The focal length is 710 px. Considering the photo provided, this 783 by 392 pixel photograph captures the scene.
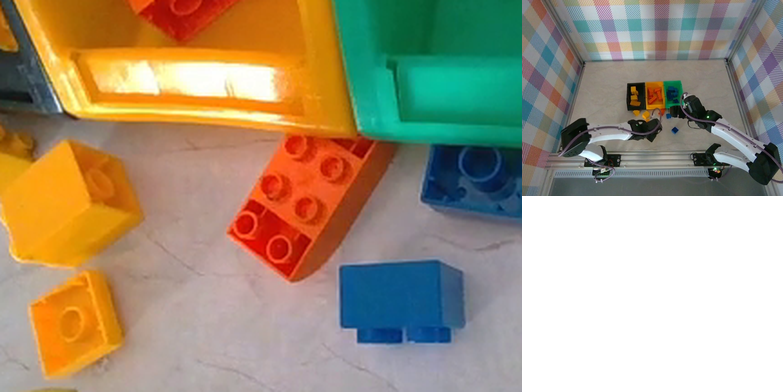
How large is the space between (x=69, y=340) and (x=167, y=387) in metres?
0.04

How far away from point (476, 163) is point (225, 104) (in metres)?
0.09

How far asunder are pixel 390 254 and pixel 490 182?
0.05 metres

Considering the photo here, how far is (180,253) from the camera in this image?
285 millimetres

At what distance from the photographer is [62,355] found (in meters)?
0.29

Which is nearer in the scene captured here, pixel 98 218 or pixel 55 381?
pixel 98 218

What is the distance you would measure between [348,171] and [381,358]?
0.06 metres

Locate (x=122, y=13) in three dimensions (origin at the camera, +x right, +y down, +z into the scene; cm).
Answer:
(-5.5, -7.3, 28.9)

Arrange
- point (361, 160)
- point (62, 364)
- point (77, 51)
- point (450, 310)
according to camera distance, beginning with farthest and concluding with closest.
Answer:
point (62, 364), point (77, 51), point (361, 160), point (450, 310)

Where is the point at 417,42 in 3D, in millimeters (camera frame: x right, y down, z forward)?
(52, -51, 232)

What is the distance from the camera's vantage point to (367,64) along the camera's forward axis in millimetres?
205

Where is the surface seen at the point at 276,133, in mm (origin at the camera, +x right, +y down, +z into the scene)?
(6, -24, 276)

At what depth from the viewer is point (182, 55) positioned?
24.3 centimetres

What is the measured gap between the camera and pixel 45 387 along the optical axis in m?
0.30

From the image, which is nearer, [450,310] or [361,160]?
[450,310]

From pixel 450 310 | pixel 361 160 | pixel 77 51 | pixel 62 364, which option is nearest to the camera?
pixel 450 310

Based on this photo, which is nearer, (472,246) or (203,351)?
(472,246)

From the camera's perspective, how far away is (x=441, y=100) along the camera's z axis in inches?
8.03

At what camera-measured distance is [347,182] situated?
23.6 centimetres

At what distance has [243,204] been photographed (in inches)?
9.97

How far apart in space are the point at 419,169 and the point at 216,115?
7.3 cm

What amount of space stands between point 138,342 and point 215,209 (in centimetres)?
5.9

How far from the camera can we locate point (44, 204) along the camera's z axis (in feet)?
0.92
